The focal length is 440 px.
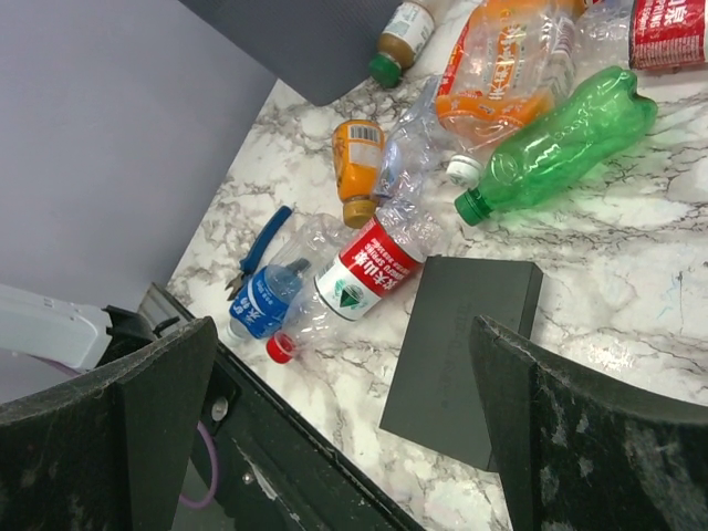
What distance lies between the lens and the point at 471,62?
1.397ft

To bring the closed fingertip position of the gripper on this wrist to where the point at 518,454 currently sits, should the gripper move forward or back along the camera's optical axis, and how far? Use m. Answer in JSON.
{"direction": "back", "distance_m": 0.046}

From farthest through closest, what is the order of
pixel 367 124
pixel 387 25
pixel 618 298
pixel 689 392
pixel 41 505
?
pixel 387 25, pixel 367 124, pixel 618 298, pixel 689 392, pixel 41 505

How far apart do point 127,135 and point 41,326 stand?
397 mm

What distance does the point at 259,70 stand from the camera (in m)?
0.828

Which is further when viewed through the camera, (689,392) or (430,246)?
(430,246)

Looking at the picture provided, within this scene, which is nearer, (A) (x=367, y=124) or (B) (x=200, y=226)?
(A) (x=367, y=124)

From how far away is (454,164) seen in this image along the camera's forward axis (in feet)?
1.283

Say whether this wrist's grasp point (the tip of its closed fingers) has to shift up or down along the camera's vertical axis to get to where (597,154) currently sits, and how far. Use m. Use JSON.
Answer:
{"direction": "up", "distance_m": 0.106}

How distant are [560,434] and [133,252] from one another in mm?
823

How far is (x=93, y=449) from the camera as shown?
0.082m

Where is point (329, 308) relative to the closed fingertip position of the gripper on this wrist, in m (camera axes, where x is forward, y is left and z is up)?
(0.268, 0.021, -0.018)

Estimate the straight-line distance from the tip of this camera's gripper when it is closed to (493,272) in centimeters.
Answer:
23.4

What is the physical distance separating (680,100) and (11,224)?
0.839 meters

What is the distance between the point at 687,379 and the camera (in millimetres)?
268

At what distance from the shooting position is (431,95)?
0.457 metres

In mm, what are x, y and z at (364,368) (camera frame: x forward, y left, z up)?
(430, -7, -99)

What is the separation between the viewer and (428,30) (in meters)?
0.540

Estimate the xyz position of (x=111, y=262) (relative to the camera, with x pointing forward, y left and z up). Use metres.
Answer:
(0.754, 0.432, 0.011)

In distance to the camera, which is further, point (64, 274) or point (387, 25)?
point (64, 274)

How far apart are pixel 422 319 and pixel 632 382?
0.161 meters

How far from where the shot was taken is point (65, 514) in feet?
0.245

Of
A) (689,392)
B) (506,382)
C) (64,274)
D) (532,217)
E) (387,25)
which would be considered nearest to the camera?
(506,382)

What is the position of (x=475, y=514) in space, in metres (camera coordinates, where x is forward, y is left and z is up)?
(0.317, -0.087, -0.181)

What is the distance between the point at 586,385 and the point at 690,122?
0.344 m

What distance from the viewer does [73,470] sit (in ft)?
0.250

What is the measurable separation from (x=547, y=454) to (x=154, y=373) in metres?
0.091
